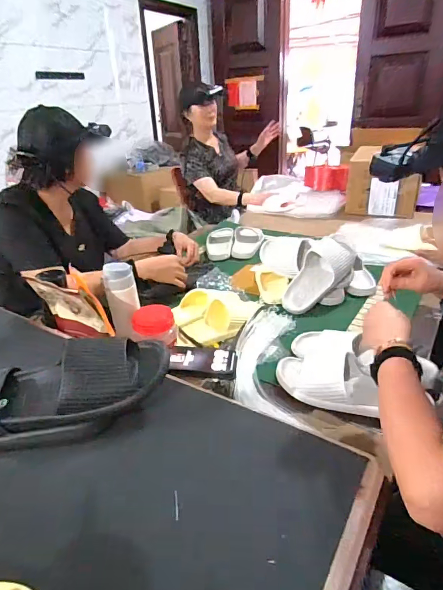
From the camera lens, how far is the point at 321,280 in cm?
108.8

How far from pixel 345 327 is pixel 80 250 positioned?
0.862m

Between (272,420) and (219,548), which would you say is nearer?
(219,548)

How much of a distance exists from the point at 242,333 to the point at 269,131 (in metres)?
2.157

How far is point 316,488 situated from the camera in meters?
0.471

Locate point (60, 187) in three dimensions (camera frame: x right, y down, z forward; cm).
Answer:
(-49.9, -33.5, 122.0)

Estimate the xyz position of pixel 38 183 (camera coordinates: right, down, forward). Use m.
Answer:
(-0.547, -0.335, 1.180)

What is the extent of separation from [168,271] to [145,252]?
35.6 centimetres

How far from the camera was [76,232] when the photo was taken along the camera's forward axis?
1.367 metres

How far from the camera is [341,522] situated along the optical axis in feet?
1.429

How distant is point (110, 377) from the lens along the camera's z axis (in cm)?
58.0

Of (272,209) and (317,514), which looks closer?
(317,514)

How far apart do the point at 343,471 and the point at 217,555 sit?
0.177 meters

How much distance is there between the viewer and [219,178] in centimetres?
236.5

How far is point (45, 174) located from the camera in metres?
1.177

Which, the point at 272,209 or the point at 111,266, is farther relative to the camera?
the point at 272,209

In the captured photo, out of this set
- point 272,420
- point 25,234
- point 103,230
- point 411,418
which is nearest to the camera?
point 411,418

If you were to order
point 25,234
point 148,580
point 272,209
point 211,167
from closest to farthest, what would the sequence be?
point 148,580 → point 25,234 → point 272,209 → point 211,167

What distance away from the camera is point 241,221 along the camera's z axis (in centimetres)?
200.5

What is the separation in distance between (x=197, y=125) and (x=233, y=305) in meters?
1.569

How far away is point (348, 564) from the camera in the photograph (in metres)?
0.404

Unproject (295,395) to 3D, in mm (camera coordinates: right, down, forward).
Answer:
(141, 193, 754)

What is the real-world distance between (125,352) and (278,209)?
1.525m
